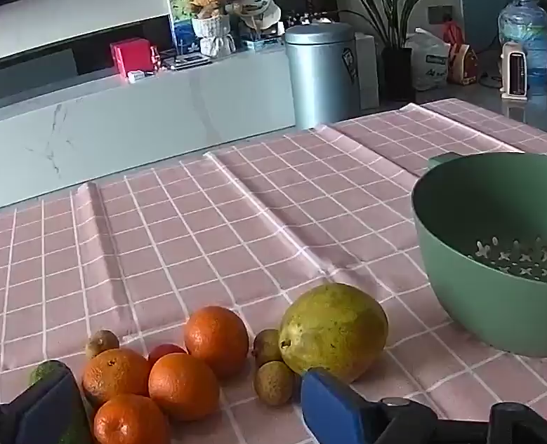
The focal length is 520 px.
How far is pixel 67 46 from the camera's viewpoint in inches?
71.83

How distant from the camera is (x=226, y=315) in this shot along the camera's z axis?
0.33 m

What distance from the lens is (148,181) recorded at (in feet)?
2.13

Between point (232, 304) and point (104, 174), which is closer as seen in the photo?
point (232, 304)

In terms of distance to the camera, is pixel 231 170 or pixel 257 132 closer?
pixel 231 170

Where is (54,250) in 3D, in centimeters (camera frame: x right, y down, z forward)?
(-23.0, 2.8, 51.8)

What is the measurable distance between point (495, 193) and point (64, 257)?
0.42 m

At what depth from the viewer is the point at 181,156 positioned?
74.27 inches

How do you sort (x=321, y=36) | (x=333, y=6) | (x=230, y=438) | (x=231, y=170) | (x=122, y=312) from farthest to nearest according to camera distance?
(x=333, y=6) > (x=321, y=36) > (x=231, y=170) > (x=122, y=312) > (x=230, y=438)

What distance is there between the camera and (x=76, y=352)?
366 mm

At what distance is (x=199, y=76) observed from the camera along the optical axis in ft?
5.93

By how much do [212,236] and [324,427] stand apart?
39.8 cm

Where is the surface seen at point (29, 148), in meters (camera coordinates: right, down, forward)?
(-0.825, -0.263, 1.641)

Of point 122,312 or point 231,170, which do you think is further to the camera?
point 231,170

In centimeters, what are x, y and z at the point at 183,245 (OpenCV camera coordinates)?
(-8.6, 2.3, 49.9)

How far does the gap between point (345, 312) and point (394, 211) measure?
241mm

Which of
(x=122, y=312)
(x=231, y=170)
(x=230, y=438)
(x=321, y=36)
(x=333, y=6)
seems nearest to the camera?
(x=230, y=438)

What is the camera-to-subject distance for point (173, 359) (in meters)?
0.30

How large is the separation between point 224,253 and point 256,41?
1652 millimetres

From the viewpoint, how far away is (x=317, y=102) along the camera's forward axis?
1.79 metres

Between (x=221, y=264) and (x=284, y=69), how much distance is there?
1590mm

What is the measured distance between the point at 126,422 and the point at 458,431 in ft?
0.71

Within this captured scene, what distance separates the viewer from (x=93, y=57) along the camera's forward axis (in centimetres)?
189.0
